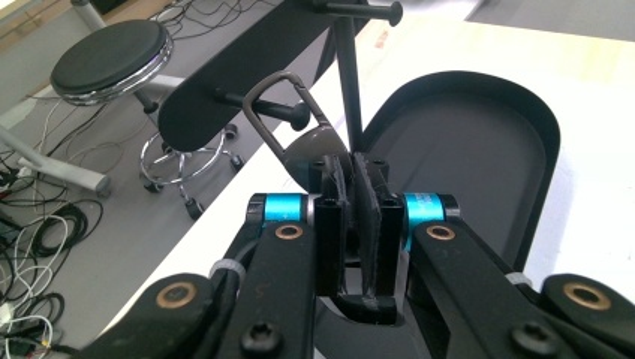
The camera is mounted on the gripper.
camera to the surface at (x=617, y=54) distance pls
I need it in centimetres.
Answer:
I'd say 35.7 centimetres.
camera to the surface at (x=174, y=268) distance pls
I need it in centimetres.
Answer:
I'd say 30.6 centimetres.
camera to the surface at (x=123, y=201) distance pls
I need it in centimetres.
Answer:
I'd say 125.0 centimetres.
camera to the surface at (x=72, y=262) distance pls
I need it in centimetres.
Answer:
I'd say 113.2 centimetres.
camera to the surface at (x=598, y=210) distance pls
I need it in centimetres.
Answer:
I'd say 25.4 centimetres.
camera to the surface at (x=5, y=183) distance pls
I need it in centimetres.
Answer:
I'd say 142.5 centimetres.
